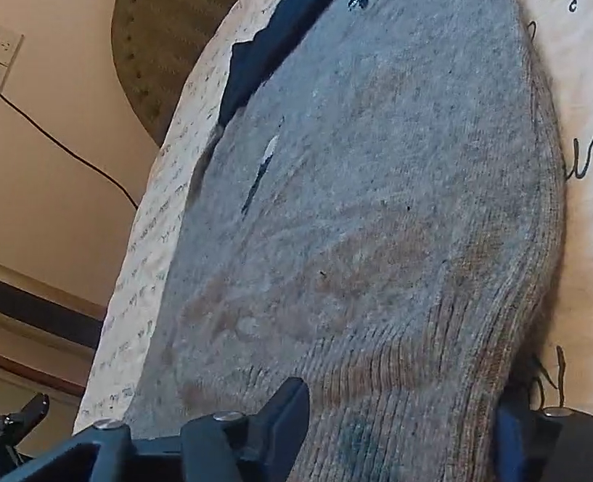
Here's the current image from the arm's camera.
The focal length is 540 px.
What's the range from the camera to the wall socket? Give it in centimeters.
115.1 centimeters or so.
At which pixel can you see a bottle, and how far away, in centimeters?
I don't see any bottle in this image.
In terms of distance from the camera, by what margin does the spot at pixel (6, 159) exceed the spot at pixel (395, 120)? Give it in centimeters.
Roughly 93.7 centimeters farther from the camera.
